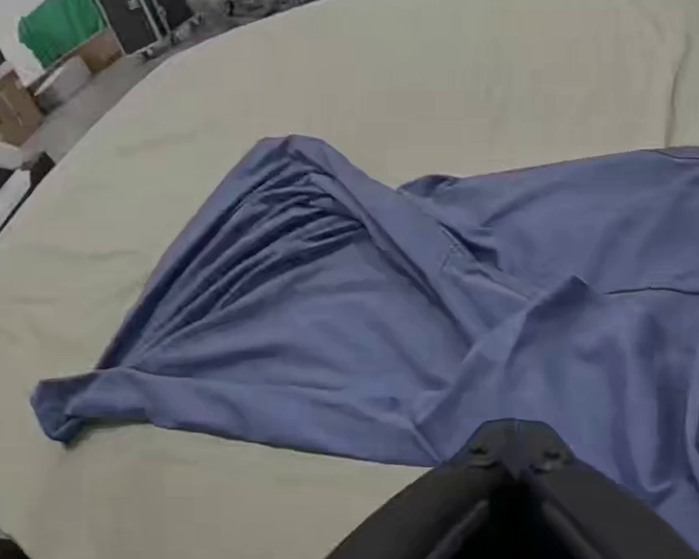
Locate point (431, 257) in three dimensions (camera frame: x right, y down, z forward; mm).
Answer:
(64, -17, 376)

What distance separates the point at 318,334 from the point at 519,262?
168mm

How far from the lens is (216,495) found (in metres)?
0.343

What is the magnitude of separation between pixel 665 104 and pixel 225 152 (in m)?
0.637

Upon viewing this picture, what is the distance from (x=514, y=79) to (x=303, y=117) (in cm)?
32.6

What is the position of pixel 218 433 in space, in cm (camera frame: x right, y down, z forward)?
(-11.1, 12.2, 37.6)

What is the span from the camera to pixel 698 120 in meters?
0.368

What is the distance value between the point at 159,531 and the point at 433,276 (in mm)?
305

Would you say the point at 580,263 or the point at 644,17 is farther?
the point at 644,17

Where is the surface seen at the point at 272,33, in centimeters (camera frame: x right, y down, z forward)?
(-25.2, -66.1, 122.6)

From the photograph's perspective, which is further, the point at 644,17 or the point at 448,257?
the point at 644,17

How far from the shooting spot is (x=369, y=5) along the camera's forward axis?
42.45 inches

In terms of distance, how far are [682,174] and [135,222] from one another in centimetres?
73.4

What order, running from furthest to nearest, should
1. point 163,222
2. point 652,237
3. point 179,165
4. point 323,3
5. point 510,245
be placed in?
point 323,3 > point 179,165 > point 163,222 > point 510,245 > point 652,237

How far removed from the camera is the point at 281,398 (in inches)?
14.16

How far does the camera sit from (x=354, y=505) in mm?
291

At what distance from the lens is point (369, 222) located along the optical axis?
44.1 cm

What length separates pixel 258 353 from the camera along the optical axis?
15.78 inches

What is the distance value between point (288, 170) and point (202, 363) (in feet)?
0.852

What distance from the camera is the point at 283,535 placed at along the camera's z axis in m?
0.300

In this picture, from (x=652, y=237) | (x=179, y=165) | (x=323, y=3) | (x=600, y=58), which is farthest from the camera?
(x=323, y=3)

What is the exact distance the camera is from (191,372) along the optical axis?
1.411 ft
